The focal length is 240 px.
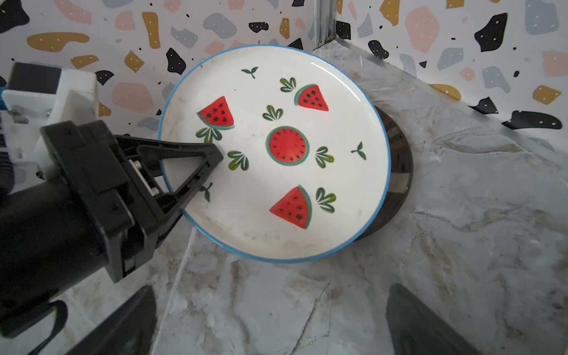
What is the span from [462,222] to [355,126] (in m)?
0.15

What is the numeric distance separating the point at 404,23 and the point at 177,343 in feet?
1.67

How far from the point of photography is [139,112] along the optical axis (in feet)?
1.37

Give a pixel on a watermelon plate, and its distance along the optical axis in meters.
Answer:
[276,151], 0.221 meters

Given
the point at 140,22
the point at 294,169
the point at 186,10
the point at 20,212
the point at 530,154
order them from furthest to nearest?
the point at 186,10
the point at 140,22
the point at 530,154
the point at 294,169
the point at 20,212

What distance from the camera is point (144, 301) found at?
8.5cm

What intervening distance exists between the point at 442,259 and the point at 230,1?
0.46 m

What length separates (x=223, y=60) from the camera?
230 mm

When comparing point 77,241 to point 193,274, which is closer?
point 77,241

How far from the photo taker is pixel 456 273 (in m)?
0.24

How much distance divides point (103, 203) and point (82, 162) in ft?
0.08

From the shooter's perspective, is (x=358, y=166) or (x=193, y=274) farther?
(x=193, y=274)

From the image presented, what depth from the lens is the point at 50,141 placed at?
10.7 centimetres

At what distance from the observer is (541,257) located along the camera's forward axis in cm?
23.8

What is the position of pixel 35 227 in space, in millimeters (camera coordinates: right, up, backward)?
(-118, -22, -107)

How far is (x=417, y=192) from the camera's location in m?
0.28

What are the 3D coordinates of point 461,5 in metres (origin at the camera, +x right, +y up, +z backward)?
(0.235, 0.215, -0.313)

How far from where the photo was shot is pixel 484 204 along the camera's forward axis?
270 millimetres
